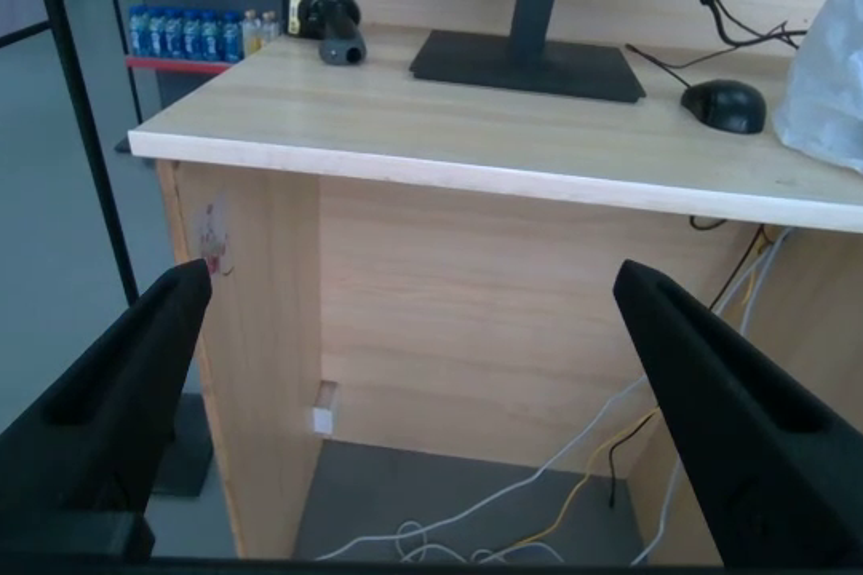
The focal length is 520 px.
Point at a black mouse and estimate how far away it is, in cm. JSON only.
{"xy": [724, 103], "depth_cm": 41.0}
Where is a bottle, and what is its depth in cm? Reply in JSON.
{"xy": [210, 23], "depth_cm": 144.4}
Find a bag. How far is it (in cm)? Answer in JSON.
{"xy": [831, 120], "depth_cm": 35.6}
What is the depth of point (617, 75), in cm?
48.2
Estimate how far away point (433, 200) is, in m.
0.786
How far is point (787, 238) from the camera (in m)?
0.709
